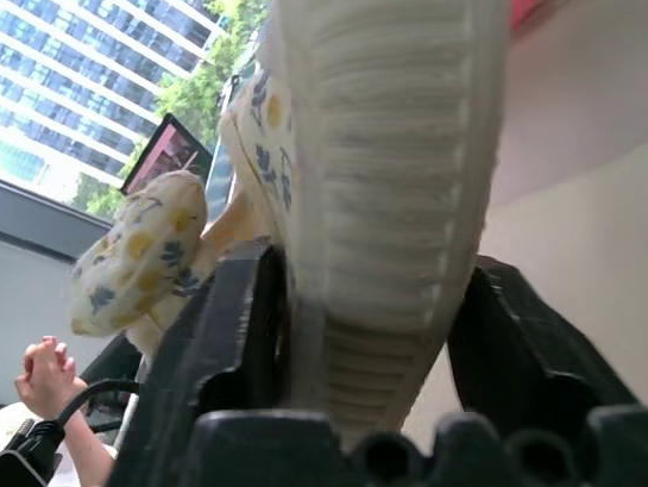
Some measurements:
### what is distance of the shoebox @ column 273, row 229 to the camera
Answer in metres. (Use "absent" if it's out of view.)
absent

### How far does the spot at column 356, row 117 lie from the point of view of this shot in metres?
Roughly 0.063 m from the viewpoint.

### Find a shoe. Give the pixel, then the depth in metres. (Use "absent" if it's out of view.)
column 389, row 135, 0.062 m

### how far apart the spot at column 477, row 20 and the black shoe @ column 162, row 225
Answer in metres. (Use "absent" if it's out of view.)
absent

